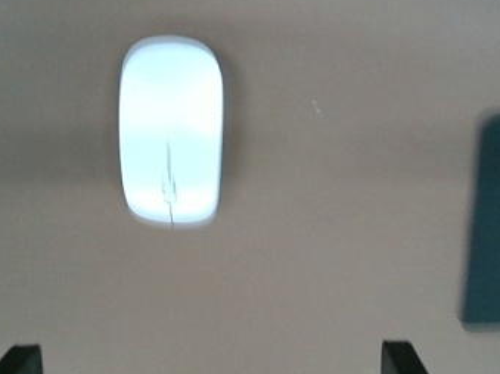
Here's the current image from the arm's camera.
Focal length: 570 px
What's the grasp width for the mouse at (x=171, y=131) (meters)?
0.06 meters
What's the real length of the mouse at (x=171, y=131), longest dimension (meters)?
0.12 meters
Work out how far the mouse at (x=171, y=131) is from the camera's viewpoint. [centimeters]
33 centimeters
